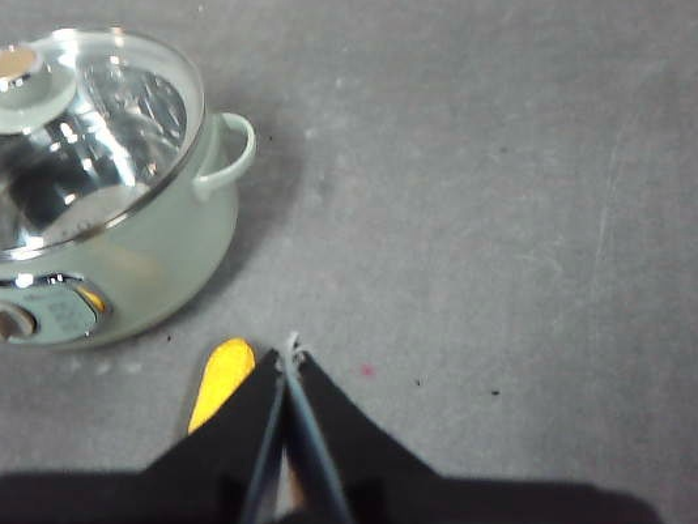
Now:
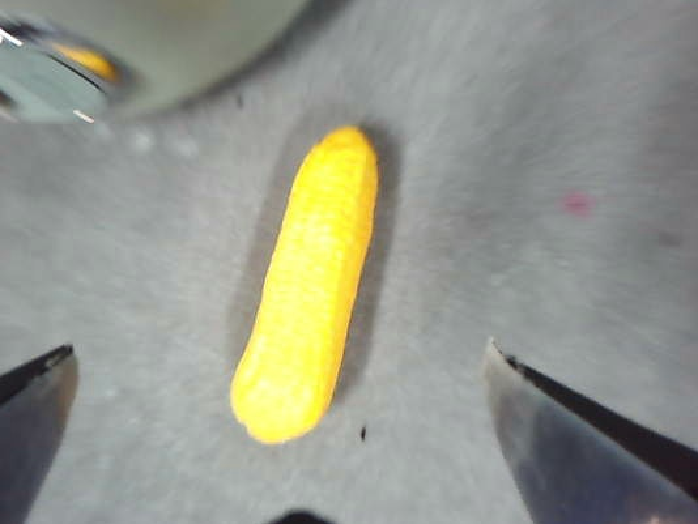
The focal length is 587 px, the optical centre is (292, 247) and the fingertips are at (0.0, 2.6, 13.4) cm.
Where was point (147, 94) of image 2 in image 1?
[118, 326]
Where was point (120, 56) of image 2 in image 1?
[109, 298]
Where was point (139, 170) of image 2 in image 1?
[100, 386]
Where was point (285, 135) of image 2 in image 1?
[198, 353]
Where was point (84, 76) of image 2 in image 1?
[90, 306]
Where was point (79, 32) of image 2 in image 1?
[93, 280]
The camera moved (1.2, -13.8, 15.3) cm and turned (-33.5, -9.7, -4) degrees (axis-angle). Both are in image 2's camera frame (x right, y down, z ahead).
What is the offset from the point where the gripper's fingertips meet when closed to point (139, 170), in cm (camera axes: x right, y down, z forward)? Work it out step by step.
In image 1: (100, 386)
Lens distortion: small
Without the rotation = (100, 386) rotated by (33.5, 9.7, 4) degrees = (205, 21)
Shift in y = 21 − 170 = -149 px
Pixels from centre = 21 − 247 = -226 px
Depth = (focal length × move down − pixels from centre × move ahead) ÷ shift = (587 × (-13.8) − (-226) × 15.3) ÷ (-149) = (-8100.6 − (-3457.8)) ÷ (-149) = -4642.8 ÷ (-149) = 31.2 cm
Right of the camera = (x − centre x) × depth ÷ focal length = (139 − 292) × 31.2 ÷ 587 = -8.1 cm
Down from the camera = (y − centre y) × depth ÷ focal length = (170 − 247) × 31.2 ÷ 587 = -4.1 cm
Offset = (right, down, depth) − fingertips = (-8.1, -4.1, 31.2) − (0.0, 2.6, 13.4) = (-8.1, -6.7, 17.8) cm
Between the fingers? no
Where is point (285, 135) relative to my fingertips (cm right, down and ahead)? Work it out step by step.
In image 1: (198, 353)
Lens distortion: small
Without the rotation = (198, 353) rotated by (33.5, 9.7, 4) degrees = (303, -9)
Shift in y = -9 − 135 = -144 px
Pixels from centre = -9 − 247 = -256 px
Depth = (focal length × move down − pixels from centre × move ahead) ÷ shift = (587 × (-13.8) − (-256) × 15.3) ÷ (-144) = (-8100.6 − (-3916.8)) ÷ (-144) = -4183.8 ÷ (-144) = 29.1 cm
Right of the camera = (x − centre x) × depth ÷ focal length = (285 − 292) × 29.1 ÷ 587 = -0.3 cm
Down from the camera = (y − centre y) × depth ÷ focal length = (135 − 247) × 29.1 ÷ 587 = -5.6 cm
Offset = (right, down, depth) − fingertips = (-0.3, -5.6, 29.1) − (0.0, 2.6, 13.4) = (-0.3, -8.2, 15.7) cm
Between the fingers? no
